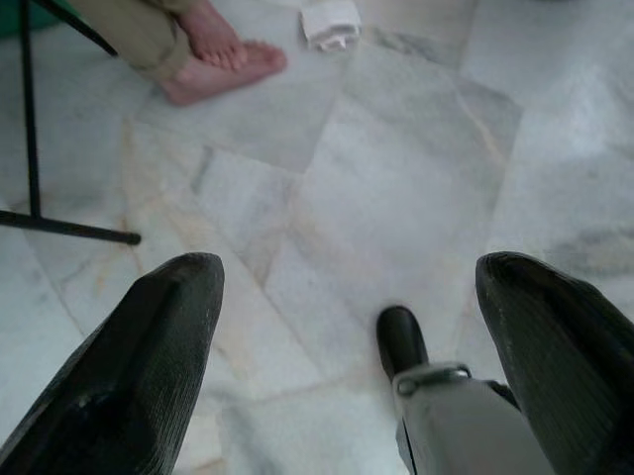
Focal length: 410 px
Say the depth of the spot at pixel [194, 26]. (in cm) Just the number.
71.0
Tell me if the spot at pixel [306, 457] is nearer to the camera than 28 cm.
No
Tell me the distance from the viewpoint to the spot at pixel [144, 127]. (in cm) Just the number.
82.0
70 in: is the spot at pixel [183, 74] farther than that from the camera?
No
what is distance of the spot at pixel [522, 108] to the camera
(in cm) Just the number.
70.2
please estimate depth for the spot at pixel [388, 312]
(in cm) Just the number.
64.2
